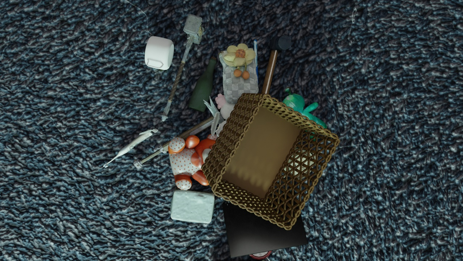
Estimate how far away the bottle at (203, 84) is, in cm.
103.6
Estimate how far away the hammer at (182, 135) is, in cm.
103.0
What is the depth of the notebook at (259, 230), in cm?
100.8
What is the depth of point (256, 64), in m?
1.05
